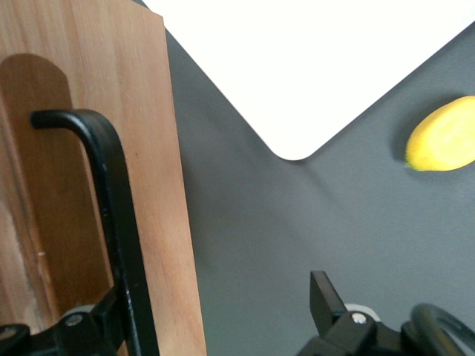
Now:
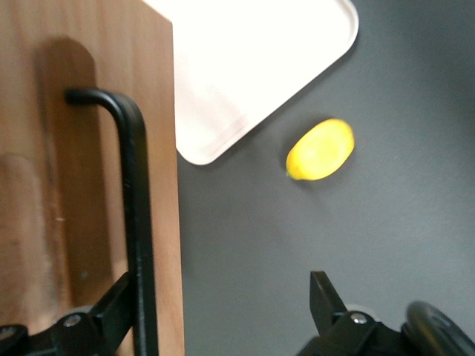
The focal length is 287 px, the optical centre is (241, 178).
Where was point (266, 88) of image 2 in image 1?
[374, 67]
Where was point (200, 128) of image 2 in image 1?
[294, 119]
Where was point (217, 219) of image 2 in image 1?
[315, 218]
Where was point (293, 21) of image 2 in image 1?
out of view
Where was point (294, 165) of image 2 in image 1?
[421, 154]
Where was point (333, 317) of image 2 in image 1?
on the gripper
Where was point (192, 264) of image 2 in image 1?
[286, 266]
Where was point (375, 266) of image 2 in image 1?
out of view
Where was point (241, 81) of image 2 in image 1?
[343, 61]
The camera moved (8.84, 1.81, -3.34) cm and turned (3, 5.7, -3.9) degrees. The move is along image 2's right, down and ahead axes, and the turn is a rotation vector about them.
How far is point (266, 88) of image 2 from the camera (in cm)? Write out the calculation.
Match in image 1: (374, 67)
Lens distortion: small
Corrected for the turn = (374, 67) rotated by (-3, -5.7, 3.9) degrees = (345, 96)
Parallax in x = 345 − 266 = 79 px
Pixels from centre = 345 − 241 = 104 px
Depth = (focal length × move right − pixels from centre × move ahead) ÷ parallax = (287 × 8.84 − 104 × (-3.34)) ÷ 79 = (2537.08 − (-347.36)) ÷ 79 = 2884.44 ÷ 79 = 36.5 cm
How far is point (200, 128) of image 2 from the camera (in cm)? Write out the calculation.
Match in image 1: (294, 119)
Lens distortion: small
Corrected for the turn = (294, 119) rotated by (-3, -5.7, 3.9) degrees = (268, 138)
Parallax in x = 268 − 200 = 68 px
Pixels from centre = 268 − 241 = 27 px
Depth = (focal length × move right − pixels from centre × move ahead) ÷ parallax = (287 × 8.84 − 27 × (-3.34)) ÷ 68 = (2537.08 − (-90.18)) ÷ 68 = 2627.26 ÷ 68 = 38.6 cm
